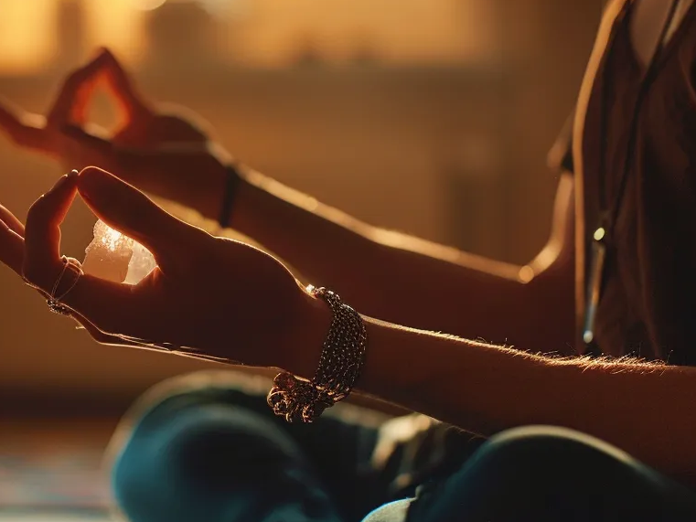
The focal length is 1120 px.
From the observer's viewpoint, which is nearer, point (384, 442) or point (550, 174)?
point (384, 442)

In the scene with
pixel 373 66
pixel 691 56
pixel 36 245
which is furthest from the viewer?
pixel 373 66

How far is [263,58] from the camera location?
2.64m

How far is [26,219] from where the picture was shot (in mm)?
474

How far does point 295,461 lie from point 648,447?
320mm

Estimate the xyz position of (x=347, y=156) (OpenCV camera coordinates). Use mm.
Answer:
(-4, -225, 2431)

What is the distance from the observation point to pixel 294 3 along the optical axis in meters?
2.73

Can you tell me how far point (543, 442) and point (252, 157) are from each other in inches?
82.9

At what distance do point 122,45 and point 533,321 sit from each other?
2009 millimetres

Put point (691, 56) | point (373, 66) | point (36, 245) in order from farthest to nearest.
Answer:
point (373, 66)
point (691, 56)
point (36, 245)

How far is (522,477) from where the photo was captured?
1.51ft

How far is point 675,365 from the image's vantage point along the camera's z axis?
56 cm

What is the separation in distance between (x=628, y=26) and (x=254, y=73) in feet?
6.09

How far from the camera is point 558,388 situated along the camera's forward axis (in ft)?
1.68

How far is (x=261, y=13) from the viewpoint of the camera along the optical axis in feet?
8.95

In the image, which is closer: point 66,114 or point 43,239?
point 43,239

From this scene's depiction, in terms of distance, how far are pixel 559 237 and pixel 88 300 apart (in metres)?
0.49

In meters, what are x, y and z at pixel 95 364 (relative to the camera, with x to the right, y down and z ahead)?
(-0.56, 0.23, 2.47)

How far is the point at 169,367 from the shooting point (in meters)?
2.47

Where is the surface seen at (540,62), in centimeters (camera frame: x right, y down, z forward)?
(42, -44, 256)

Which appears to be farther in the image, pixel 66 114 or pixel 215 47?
pixel 215 47

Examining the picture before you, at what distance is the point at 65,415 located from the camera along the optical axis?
2436mm

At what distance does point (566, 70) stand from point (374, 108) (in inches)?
16.9
